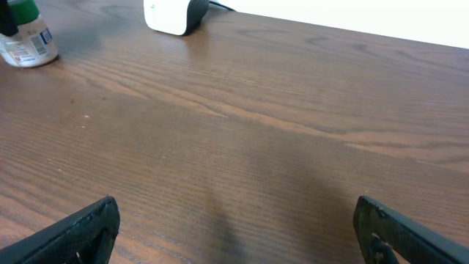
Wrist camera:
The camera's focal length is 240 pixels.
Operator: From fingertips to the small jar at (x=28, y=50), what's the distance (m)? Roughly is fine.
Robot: 0.41 m
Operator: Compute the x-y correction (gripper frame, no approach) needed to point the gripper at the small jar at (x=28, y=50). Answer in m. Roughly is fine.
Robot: left: 0.29 m and up: 0.04 m
